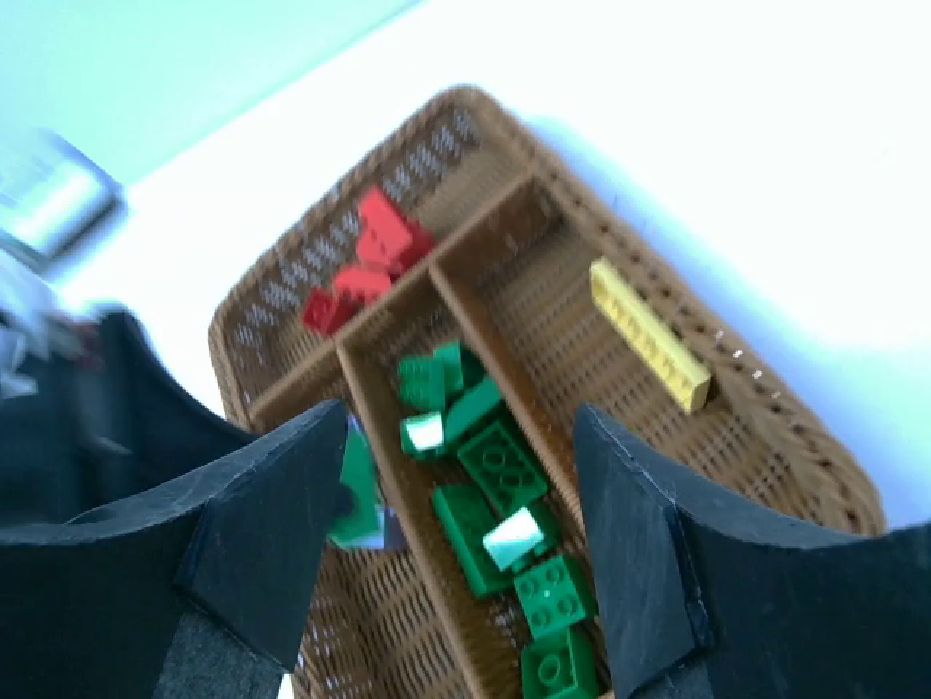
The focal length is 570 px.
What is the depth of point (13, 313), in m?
0.181
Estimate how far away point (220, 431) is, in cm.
20.9
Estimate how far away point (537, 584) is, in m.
0.294
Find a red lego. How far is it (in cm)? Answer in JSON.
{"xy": [393, 243], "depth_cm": 37.5}
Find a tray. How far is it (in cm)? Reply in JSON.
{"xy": [502, 284], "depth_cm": 40.2}
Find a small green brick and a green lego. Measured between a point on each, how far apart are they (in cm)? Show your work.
Small green brick: at (557, 663), depth ≈ 27.6 cm
Green lego: at (460, 506), depth ≈ 32.8 cm
Difference in the image plane ≈ 7.9 cm
Depth difference = 32.8 − 27.6 = 5.2 cm
Straight-line distance = √(difference in the image plane² + depth difference²) = √(7.9² + 5.2²) = 9.5 cm
